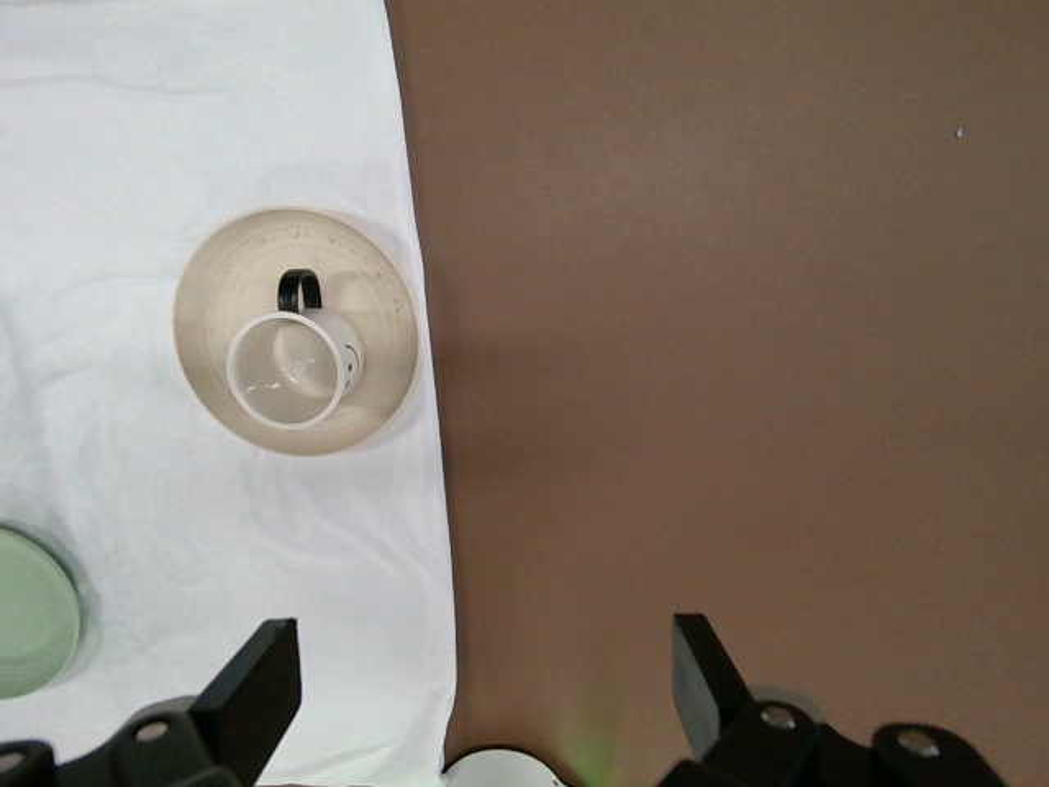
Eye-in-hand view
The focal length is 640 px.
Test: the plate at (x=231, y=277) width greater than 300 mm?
nope
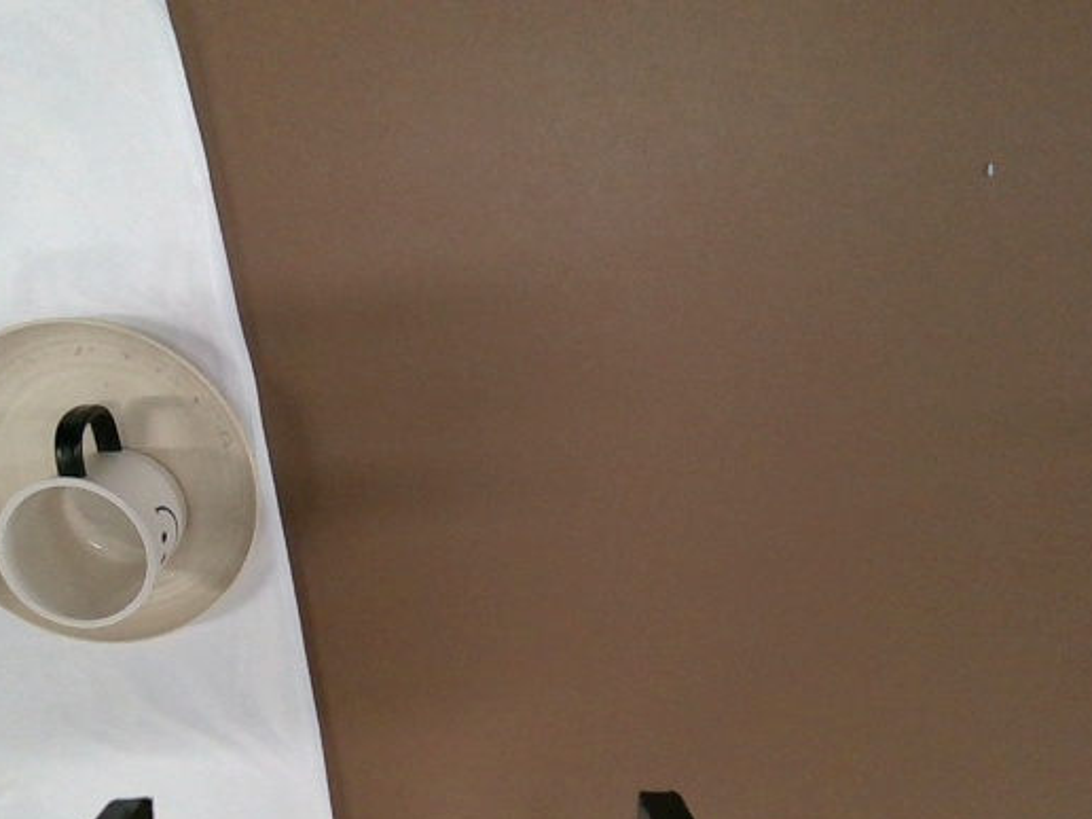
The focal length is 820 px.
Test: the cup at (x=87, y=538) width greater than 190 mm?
nope
